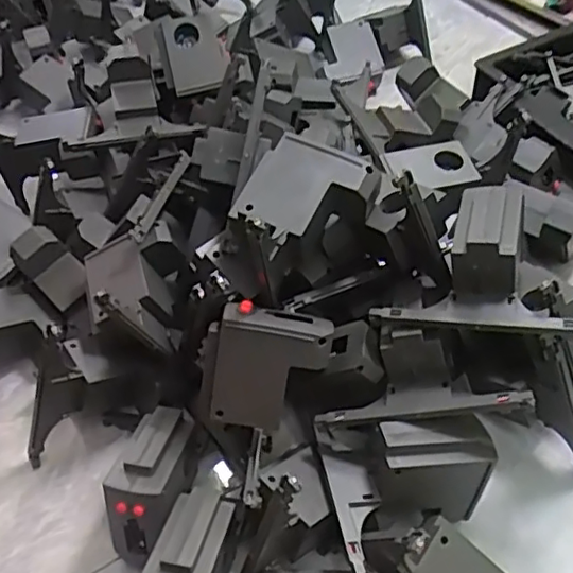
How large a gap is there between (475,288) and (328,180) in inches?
4.71

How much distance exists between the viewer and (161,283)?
61.6cm

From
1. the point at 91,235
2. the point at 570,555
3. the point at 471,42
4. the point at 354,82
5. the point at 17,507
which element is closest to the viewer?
the point at 570,555

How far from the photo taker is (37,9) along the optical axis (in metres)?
0.898

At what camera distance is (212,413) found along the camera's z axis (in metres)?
0.442

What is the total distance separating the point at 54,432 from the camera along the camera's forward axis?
532mm

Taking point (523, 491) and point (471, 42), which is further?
point (471, 42)

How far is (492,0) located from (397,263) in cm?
65.5

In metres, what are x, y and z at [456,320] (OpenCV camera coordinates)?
(0.109, 0.022, 0.421)

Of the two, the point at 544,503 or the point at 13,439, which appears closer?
the point at 544,503

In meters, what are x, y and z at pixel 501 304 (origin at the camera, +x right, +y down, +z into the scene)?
(0.138, 0.011, 0.422)

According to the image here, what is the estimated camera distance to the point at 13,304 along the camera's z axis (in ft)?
1.900

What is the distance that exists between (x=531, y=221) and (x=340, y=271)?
0.193 meters

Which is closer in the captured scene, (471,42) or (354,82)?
(354,82)

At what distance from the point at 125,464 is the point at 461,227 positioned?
27.1 cm

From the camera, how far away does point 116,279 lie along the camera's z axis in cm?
50.9

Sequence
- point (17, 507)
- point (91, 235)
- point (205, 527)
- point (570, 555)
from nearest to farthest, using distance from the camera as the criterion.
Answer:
point (205, 527), point (570, 555), point (17, 507), point (91, 235)

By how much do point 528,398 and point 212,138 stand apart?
29.2 cm

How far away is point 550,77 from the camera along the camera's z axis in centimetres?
73.0

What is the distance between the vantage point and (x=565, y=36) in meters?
0.764

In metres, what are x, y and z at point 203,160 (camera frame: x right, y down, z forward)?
(-0.064, -0.097, 0.509)

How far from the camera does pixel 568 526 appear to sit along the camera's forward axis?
1.537 feet

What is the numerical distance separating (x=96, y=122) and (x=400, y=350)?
40.8 cm
